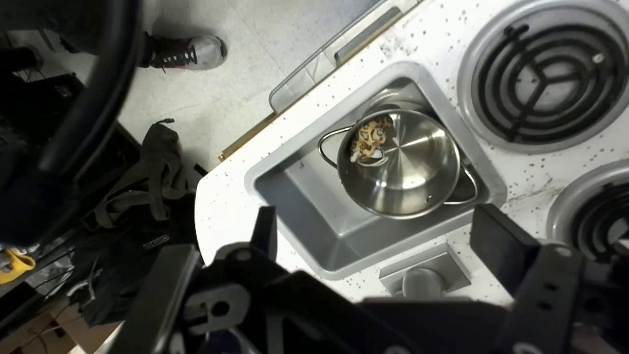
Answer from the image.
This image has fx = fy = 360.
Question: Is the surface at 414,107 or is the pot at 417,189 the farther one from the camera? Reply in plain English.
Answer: The pot at 417,189 is deeper.

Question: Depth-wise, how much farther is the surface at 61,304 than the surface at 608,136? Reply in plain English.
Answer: I'd say 838 millimeters.

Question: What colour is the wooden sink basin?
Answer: The basin is grey, and doesn't look wooden

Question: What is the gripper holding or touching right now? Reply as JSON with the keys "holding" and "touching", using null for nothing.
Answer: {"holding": null, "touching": null}

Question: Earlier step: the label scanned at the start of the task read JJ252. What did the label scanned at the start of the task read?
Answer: JJ252

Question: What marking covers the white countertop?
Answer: Small dark speckles

